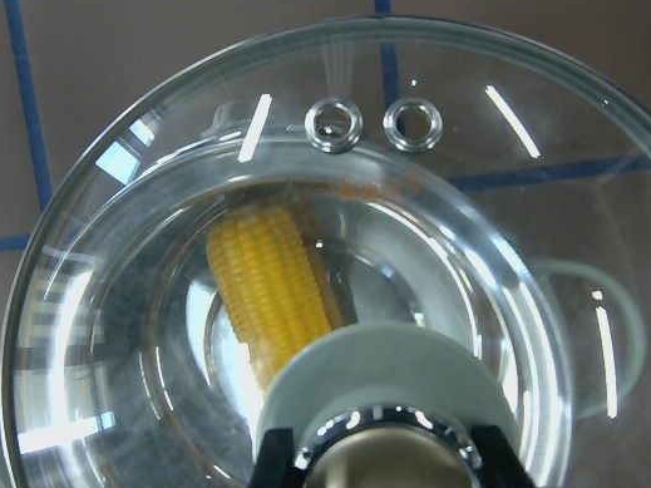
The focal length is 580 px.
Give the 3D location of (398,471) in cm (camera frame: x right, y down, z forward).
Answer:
(1.6, 5.1, 12.9)

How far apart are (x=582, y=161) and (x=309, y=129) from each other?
0.621ft

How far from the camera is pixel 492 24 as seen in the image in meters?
0.353

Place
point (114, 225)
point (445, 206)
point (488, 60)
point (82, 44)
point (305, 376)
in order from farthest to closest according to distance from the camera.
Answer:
1. point (82, 44)
2. point (445, 206)
3. point (114, 225)
4. point (488, 60)
5. point (305, 376)

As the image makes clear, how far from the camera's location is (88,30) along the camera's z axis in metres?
0.380

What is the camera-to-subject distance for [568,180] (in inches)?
13.12

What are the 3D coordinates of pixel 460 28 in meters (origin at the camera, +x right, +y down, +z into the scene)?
(0.045, -0.072, 0.191)

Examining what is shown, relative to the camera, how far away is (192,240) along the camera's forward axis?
0.825 feet

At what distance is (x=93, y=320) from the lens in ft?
0.744

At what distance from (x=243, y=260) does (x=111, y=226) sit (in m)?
0.069

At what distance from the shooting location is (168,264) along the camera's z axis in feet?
0.816

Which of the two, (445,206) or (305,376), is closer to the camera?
(305,376)

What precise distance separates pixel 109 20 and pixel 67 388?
0.846 ft

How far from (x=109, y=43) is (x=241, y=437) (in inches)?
10.47

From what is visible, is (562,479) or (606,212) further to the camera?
(606,212)

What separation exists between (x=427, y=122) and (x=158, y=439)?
17.5 centimetres

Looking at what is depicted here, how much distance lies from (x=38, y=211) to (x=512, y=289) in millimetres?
314

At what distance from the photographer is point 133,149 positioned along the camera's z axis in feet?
0.677

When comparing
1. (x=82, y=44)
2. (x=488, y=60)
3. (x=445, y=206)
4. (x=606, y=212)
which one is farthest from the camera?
(x=82, y=44)

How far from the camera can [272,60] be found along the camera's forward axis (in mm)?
206

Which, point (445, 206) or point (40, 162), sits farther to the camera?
point (40, 162)

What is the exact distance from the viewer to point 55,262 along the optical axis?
0.686 feet

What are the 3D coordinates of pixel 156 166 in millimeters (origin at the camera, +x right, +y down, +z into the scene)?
(-62, -29, 215)
